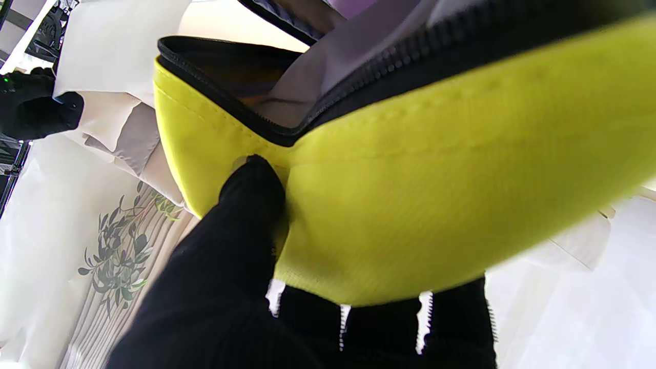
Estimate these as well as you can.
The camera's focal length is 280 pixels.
If you measured straight from the spot at pixel 50,30 to the spot at pixel 140,194 with a ruler, what would you get (mm)?
841

How far does the camera sit from the spot at pixel 31,137 (mm)?
326

Next: depth of the spot at pixel 50,30 minus depth of the spot at pixel 106,220. In mm, please.
247

Quick one: depth of the spot at pixel 140,194 (mm)?
780

How far away does the spot at pixel 547,350 sit from the point where this was shot (mm)?
470

From the spot at pixel 148,222, how far is the spot at pixel 106,220 (mm)?
162

